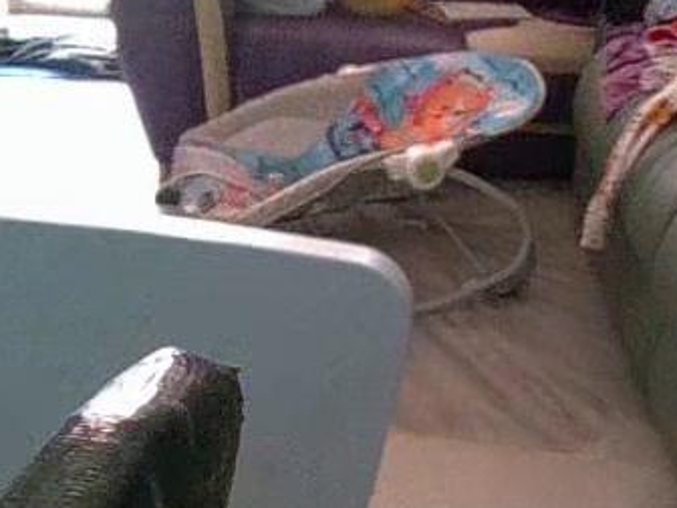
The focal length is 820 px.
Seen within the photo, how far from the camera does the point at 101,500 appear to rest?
0.225 feet

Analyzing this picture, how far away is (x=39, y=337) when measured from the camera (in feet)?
1.535

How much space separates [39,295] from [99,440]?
1.342 ft

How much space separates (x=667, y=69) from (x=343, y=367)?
962mm

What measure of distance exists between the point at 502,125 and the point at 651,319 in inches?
17.41

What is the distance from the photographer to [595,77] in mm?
1397

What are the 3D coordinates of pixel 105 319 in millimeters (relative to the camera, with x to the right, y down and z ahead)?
(-124, 36, 461)

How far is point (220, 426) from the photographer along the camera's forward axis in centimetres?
9.6

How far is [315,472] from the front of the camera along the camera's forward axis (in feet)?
1.558

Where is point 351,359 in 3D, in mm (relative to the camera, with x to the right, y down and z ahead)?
(8, 58, 449)

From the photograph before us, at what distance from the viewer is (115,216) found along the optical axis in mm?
465

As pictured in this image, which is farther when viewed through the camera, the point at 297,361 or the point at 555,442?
the point at 555,442

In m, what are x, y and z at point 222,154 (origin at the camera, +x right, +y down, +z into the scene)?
(-0.203, -0.176, 1.533)

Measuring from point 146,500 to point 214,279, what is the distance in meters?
0.377

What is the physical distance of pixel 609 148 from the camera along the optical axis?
126.3 centimetres

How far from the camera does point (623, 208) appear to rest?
1.183 m

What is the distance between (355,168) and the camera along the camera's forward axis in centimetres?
131.5

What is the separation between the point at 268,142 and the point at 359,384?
116.5 cm
